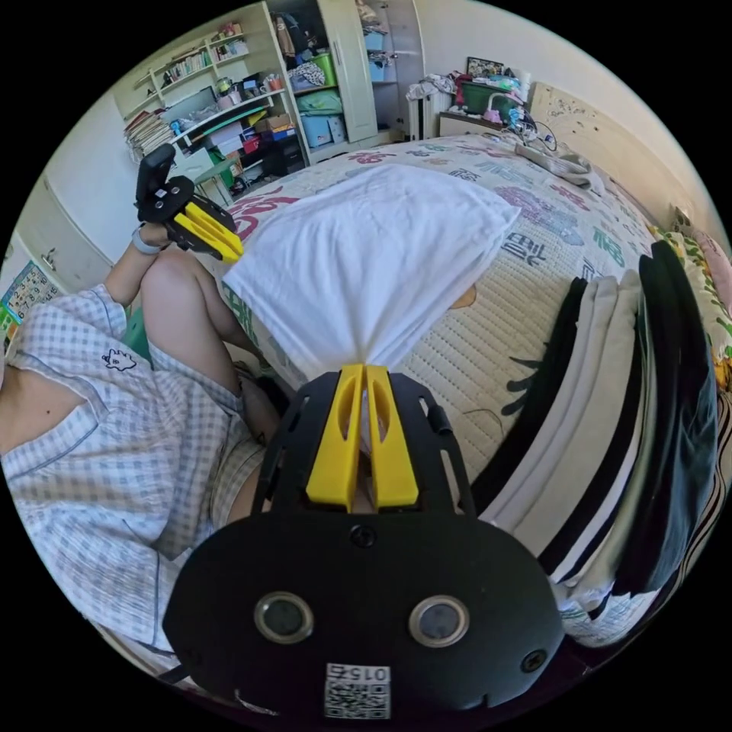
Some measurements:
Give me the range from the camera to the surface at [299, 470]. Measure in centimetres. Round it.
6
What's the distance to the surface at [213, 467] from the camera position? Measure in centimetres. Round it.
31
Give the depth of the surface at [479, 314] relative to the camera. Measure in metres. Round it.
0.21
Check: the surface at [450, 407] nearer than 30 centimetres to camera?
yes
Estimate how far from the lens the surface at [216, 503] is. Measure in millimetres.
260
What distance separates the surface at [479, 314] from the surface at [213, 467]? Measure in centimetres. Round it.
47
